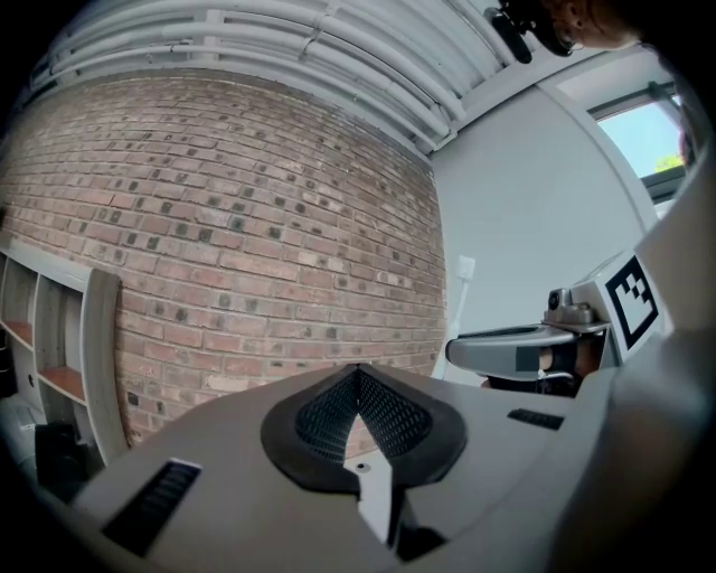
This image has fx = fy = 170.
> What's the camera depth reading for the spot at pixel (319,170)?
615 mm
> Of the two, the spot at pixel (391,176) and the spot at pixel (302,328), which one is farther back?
the spot at pixel (391,176)
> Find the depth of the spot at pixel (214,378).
344 mm
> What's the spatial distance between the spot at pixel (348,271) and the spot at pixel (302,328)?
257 mm
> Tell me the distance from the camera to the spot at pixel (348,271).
616 mm
